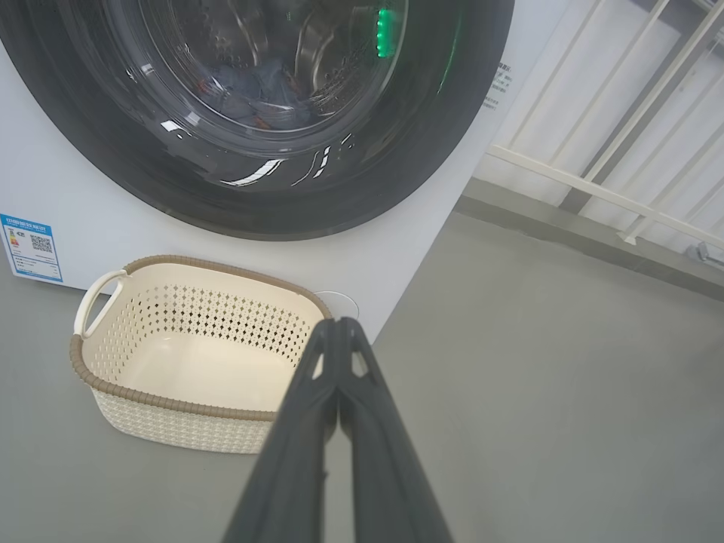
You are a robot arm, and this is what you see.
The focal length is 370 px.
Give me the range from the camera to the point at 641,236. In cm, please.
172.0
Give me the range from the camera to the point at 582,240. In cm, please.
152.1
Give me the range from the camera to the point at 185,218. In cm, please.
43.1
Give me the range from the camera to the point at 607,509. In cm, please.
60.4
